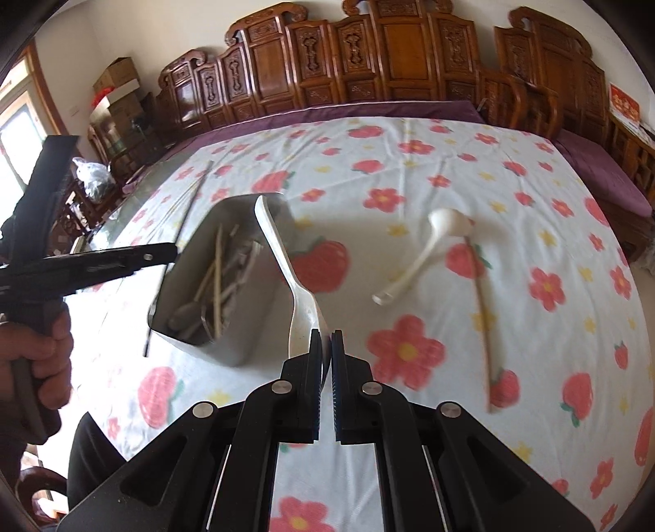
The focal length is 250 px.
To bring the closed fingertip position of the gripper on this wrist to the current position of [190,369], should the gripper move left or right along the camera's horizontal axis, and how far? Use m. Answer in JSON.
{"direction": "left", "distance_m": 0.150}

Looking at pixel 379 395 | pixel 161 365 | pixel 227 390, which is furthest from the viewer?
pixel 161 365

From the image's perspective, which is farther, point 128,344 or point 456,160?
point 456,160

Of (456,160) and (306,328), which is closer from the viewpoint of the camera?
(306,328)

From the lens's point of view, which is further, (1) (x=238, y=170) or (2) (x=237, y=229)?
(1) (x=238, y=170)

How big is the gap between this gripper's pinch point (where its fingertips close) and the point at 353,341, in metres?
0.099

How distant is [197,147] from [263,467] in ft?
5.032

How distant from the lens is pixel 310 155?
1.515 ft

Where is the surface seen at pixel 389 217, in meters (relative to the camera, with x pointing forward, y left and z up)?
(0.308, -0.081, 0.075)

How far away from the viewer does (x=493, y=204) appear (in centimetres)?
28.5

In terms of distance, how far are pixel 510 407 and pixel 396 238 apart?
0.218 metres

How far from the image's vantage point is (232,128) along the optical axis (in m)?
1.168

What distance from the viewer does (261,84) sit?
1058 millimetres

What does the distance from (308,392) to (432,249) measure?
23.3 cm

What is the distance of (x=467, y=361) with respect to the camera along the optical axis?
185 millimetres

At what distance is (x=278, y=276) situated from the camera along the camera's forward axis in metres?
0.282

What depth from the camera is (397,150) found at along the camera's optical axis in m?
0.411

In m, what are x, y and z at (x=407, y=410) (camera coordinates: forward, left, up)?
(0.066, -0.025, -0.041)

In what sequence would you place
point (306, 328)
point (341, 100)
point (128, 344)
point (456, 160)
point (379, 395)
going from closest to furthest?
point (379, 395), point (306, 328), point (128, 344), point (456, 160), point (341, 100)

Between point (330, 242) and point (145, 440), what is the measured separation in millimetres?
334

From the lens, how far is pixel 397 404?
69mm

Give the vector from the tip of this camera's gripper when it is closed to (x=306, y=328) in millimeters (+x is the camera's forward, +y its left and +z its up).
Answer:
(9, 12, 8)

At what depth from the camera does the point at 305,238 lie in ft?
1.037

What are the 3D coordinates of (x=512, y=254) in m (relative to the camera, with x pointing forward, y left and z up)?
(0.233, -0.216, 0.025)

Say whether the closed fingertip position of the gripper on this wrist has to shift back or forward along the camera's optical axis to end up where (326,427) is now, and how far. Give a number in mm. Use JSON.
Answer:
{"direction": "forward", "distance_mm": 51}

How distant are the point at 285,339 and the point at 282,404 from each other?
17.0 centimetres

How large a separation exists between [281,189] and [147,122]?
172.2cm
